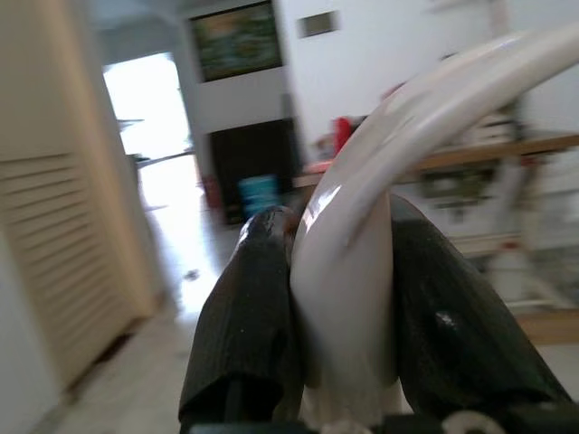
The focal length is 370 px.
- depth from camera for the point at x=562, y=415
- 74 mm.
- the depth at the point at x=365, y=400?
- 68 mm.
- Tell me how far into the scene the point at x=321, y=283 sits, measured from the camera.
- 63 mm.
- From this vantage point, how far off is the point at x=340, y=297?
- 63 mm.
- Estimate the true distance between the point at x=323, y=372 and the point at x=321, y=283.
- 17 mm.
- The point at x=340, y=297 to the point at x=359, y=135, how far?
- 29 mm.
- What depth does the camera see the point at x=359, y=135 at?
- 66 mm.
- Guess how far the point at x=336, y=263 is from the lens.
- 62 mm.
